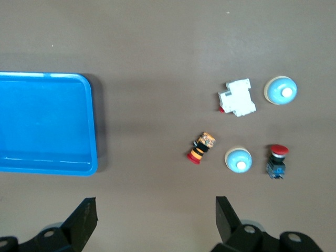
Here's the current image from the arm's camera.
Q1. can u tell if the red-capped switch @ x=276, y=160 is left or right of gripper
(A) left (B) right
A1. B

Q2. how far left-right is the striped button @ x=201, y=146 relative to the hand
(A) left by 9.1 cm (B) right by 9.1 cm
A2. B

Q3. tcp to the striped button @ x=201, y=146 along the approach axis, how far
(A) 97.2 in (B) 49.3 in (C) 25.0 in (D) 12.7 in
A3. D

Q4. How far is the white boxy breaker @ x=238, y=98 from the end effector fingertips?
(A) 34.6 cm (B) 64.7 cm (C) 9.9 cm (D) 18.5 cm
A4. A

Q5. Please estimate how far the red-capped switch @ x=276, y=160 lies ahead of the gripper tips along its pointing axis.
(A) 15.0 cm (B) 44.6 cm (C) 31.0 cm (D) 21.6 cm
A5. C

